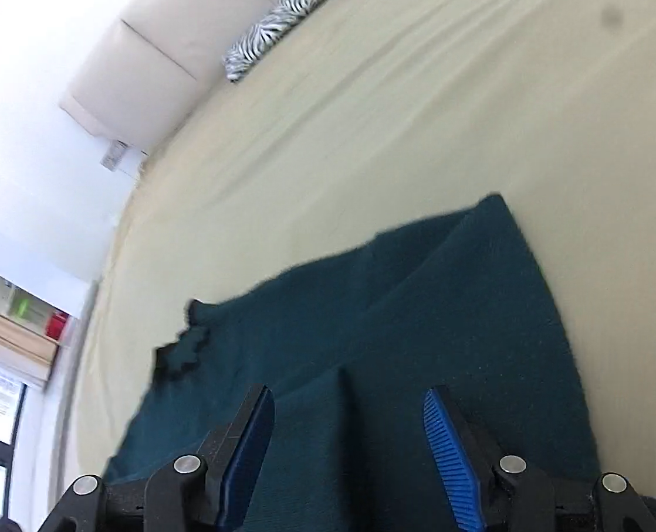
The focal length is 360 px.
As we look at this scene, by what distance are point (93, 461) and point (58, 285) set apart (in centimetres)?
214.6

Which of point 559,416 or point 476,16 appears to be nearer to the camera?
point 559,416

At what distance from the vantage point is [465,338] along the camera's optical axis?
155 mm

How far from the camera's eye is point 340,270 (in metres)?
0.232

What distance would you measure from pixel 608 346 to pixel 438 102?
0.234m

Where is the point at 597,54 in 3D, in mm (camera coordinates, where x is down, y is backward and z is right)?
(-163, -176, 191)

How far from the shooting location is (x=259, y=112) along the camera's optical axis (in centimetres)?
64.1

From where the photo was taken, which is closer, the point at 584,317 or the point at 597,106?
the point at 584,317

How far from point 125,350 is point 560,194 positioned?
0.613 metres

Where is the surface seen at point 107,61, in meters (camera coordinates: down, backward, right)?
(-0.985, -1.273, -1.030)

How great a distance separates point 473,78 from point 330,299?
0.218m

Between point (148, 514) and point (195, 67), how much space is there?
1.710 metres

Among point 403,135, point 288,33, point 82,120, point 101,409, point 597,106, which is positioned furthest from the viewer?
point 82,120

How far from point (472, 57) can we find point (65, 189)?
235.9 cm

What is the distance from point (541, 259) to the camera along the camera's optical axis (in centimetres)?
15.3

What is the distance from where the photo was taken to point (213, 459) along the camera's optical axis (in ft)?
0.266

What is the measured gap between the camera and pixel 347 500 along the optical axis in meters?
0.142

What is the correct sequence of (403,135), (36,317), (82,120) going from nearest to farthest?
(403,135) < (82,120) < (36,317)

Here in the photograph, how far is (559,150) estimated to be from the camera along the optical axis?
6.77 inches

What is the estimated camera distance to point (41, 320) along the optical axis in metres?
2.273

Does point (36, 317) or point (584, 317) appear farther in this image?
point (36, 317)

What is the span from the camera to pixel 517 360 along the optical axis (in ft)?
0.436

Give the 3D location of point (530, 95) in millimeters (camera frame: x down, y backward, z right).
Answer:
(-124, -206, 138)
